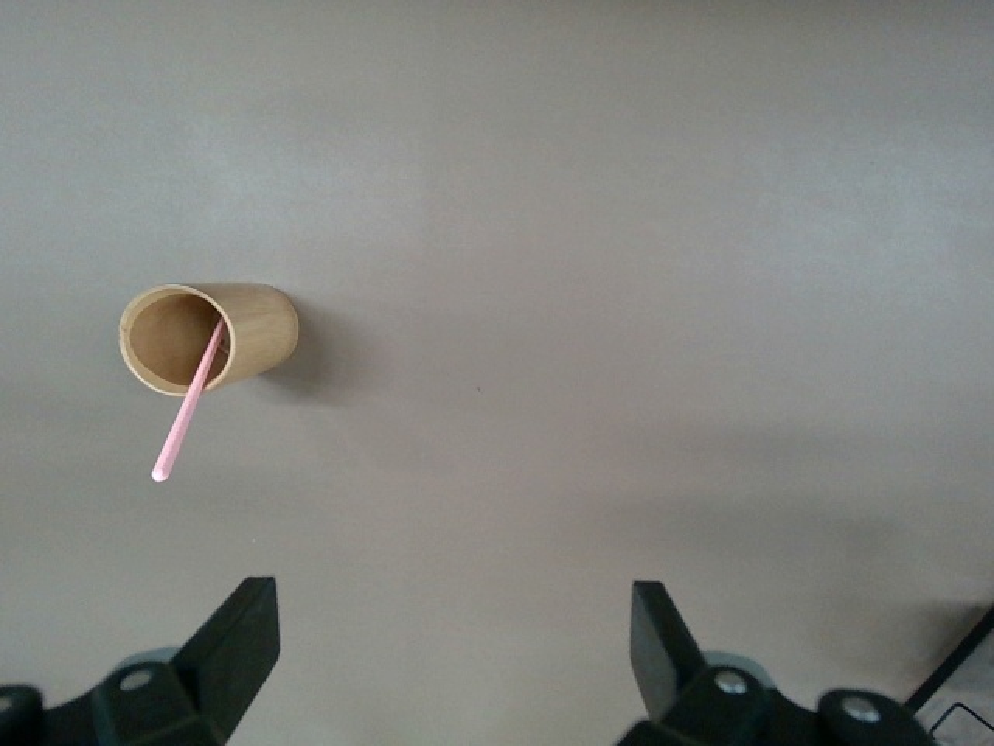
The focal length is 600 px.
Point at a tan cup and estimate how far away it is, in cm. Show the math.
Position in the image: (166, 325)
Edge pixels: (120, 342), (297, 336)
Size in the image = sqrt((297 - 120)^2 + (342 - 336)^2) = 177 px
Physical size ≈ 13.9 cm
Depth = focal length * physical size / size in the image = 600 * 13.9 / 177 = 47.1 cm
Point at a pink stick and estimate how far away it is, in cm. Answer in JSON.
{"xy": [171, 449], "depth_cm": 36.5}
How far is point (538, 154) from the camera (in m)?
0.511
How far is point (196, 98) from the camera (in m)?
0.512
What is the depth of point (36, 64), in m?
0.512
